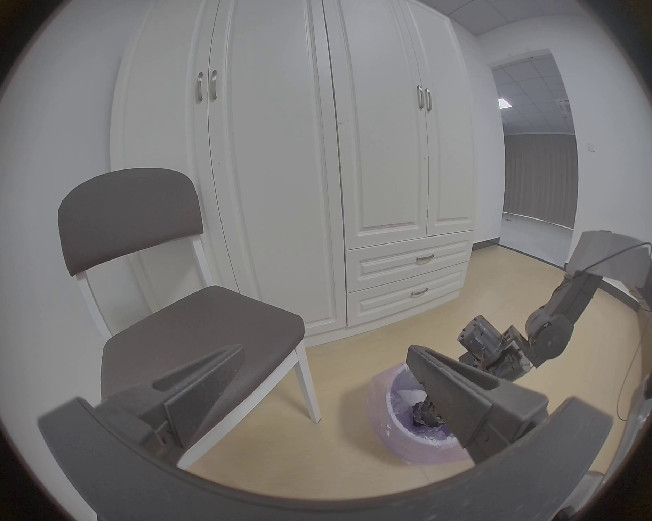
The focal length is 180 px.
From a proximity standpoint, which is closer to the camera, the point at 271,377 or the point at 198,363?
the point at 198,363

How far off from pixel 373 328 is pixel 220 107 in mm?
1080

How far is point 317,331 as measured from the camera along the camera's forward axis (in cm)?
75.5

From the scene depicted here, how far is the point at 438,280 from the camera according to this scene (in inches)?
33.93

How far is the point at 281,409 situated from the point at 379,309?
22.91 inches

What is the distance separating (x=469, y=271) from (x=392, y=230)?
46.70 inches

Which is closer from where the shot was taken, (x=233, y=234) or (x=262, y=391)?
(x=262, y=391)

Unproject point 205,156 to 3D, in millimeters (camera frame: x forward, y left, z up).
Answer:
(427, 357, 311)

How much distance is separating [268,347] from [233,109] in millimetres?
632

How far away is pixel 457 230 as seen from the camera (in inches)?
31.12

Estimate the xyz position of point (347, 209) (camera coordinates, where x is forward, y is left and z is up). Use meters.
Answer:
(0.607, -0.073, 0.177)

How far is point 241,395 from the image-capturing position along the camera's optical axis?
0.190m

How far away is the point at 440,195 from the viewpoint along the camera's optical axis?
2.285 ft

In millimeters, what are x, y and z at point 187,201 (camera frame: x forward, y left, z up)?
(410, 382, 164)

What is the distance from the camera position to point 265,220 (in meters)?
0.546

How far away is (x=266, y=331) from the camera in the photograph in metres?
0.296

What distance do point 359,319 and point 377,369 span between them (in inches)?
9.16

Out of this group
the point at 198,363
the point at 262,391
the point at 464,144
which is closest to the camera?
the point at 198,363

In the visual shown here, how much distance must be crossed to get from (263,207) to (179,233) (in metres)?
0.254

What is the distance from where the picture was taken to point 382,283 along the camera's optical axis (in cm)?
75.7

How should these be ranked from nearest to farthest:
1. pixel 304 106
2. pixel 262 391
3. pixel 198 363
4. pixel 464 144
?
pixel 198 363 < pixel 262 391 < pixel 304 106 < pixel 464 144

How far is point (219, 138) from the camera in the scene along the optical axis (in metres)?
0.421

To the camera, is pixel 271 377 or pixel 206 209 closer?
pixel 271 377
